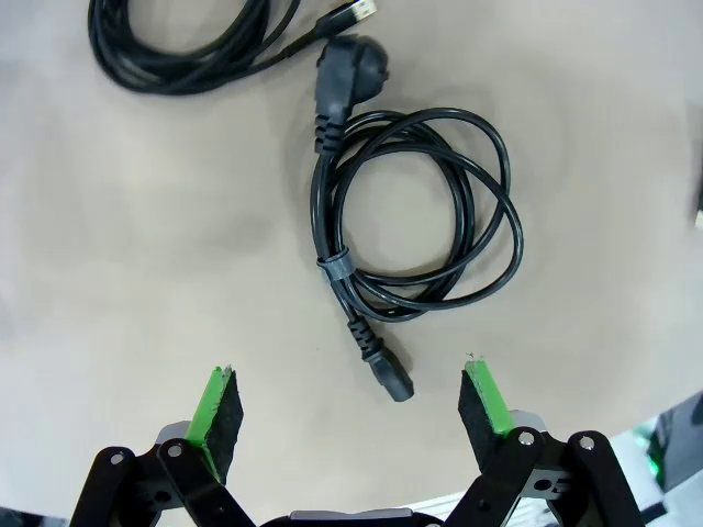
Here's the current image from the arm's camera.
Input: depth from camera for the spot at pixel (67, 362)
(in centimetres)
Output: It's 26.5cm away.
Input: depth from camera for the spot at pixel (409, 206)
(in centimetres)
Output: It's 23.3cm away.
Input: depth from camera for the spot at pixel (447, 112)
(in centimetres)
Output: It's 19.5cm away.
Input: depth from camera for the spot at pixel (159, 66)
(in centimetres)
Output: It's 18.7cm away.
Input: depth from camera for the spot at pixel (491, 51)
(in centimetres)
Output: It's 20.2cm away.
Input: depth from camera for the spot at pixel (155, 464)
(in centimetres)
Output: It's 9.2cm away.
